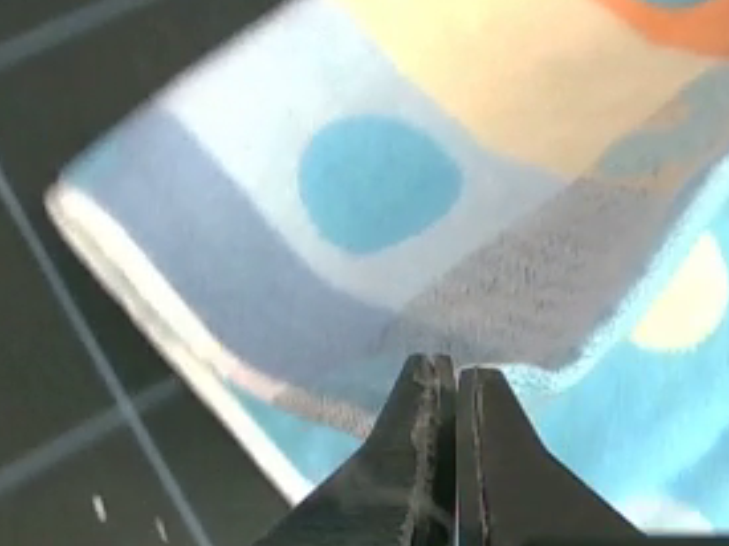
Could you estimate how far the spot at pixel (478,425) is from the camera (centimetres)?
It's about 11.5 centimetres away.

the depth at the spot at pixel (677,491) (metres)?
The spot at pixel (677,491) sits about 0.317 metres away.

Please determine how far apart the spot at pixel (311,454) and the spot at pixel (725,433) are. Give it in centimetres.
It comes to 13.1 centimetres.

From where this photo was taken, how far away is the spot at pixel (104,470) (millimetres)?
Approximately 300 millimetres.

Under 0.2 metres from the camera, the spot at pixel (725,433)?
No.

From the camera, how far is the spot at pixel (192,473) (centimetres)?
Roughly 30.3 centimetres from the viewpoint.

